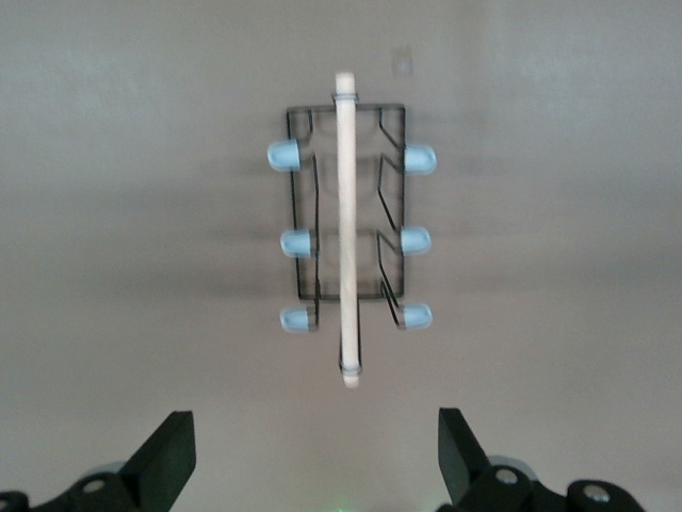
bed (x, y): Bed not visible.
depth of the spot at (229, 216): 0.491 m.
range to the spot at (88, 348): 0.545 m.
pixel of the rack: (348, 229)
